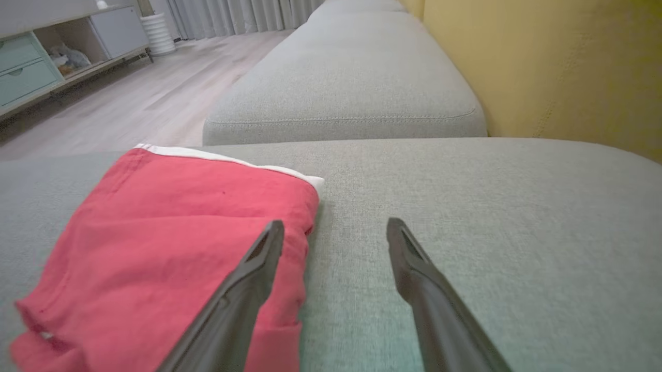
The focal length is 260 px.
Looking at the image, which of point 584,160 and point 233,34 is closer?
point 584,160

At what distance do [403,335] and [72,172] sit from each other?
16.62 inches

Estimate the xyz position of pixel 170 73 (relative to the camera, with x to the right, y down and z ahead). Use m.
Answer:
(-1.323, -1.098, 2.061)

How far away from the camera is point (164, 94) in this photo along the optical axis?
1.69m

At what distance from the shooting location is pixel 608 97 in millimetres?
338

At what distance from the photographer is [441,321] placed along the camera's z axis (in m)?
0.07

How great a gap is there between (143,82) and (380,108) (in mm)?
2319

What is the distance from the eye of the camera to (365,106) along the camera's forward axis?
0.45m

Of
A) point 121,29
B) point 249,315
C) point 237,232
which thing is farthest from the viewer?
point 121,29

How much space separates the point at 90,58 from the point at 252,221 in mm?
2941

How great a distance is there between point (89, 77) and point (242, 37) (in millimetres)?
1543

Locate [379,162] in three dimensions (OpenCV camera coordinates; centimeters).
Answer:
(5.1, -4.7, 27.0)

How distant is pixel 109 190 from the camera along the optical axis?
0.17 m

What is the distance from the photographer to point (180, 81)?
6.121 ft

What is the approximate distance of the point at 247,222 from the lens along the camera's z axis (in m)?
0.14

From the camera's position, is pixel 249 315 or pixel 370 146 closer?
pixel 249 315

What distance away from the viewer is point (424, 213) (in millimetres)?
207

